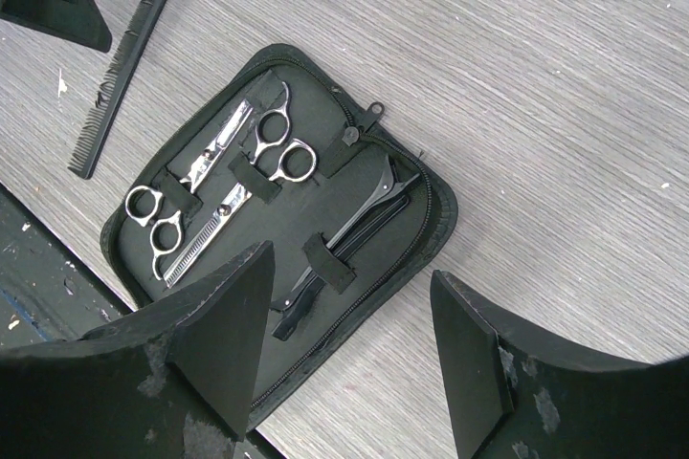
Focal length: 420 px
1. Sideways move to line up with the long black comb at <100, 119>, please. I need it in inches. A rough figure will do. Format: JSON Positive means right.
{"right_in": -8}
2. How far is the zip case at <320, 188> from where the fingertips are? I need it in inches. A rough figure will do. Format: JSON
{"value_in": 5}
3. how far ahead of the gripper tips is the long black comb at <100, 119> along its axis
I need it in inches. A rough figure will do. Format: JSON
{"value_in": 8}
